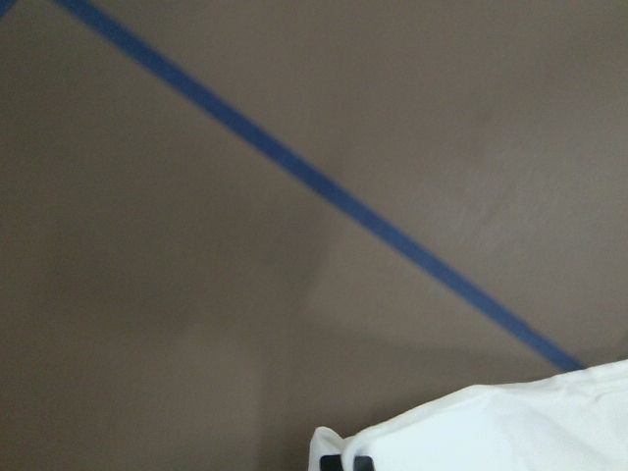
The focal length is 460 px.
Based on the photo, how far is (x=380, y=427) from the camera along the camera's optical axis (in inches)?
8.50

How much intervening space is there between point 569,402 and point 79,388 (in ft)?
0.821

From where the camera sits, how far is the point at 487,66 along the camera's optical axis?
0.959 ft

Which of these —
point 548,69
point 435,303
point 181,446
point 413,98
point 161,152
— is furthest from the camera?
point 548,69

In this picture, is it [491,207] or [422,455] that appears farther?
[491,207]

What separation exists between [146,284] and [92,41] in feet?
0.417

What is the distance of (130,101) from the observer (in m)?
0.230

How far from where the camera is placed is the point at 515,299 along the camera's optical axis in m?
0.267

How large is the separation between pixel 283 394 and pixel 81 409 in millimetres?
89

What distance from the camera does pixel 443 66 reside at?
284mm

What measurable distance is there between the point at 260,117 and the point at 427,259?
121mm

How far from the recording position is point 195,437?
20.8 centimetres

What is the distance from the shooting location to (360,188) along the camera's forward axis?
0.833 ft

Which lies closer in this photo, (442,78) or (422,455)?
(422,455)

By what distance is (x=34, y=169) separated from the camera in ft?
0.699

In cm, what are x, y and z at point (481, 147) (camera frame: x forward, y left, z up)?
(28.0, -10.2, 5.6)

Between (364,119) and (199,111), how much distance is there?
0.302ft

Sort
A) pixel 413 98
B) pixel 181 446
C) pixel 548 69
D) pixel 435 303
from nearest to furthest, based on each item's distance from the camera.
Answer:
pixel 181 446 → pixel 435 303 → pixel 413 98 → pixel 548 69

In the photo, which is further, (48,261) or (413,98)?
(413,98)

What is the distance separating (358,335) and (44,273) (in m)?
0.152

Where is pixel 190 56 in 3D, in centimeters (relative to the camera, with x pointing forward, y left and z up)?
(24.3, 6.6, 9.7)

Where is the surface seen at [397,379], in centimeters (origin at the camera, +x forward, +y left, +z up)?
(23.8, -4.3, -7.4)

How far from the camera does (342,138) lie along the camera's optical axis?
257 mm
